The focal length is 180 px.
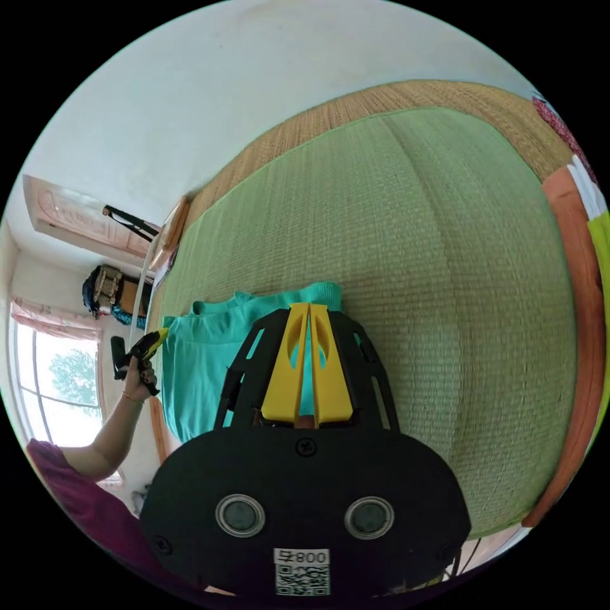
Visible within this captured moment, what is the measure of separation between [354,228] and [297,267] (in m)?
0.12

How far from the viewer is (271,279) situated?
0.34m

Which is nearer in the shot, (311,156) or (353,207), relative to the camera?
(353,207)

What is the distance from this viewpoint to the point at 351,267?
0.25 m

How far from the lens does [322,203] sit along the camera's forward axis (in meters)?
0.31

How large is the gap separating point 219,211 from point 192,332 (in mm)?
455

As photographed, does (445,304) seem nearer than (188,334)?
Yes

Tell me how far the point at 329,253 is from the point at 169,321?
0.65 m

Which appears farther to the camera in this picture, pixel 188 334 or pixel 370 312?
pixel 188 334

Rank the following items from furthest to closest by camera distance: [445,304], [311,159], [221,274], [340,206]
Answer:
[221,274] → [311,159] → [340,206] → [445,304]

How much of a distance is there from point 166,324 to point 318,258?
63.8cm

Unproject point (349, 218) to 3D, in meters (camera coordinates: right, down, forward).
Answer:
(0.070, -0.148, 0.266)

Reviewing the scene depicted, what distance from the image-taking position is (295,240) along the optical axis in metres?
0.33

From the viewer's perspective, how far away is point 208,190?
0.76 metres

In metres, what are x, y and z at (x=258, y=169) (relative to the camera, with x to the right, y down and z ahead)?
(-0.171, -0.485, 0.493)

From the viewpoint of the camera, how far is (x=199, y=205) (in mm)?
778

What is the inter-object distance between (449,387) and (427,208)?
234 millimetres

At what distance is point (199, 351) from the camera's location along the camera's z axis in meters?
0.42

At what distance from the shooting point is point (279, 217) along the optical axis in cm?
37.0

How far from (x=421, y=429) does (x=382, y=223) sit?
27.7 centimetres

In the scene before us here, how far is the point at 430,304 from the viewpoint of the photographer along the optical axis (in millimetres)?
180

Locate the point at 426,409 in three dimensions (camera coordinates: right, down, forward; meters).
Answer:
(0.135, 0.113, 0.156)

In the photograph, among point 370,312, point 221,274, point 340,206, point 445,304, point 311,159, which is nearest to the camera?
point 445,304
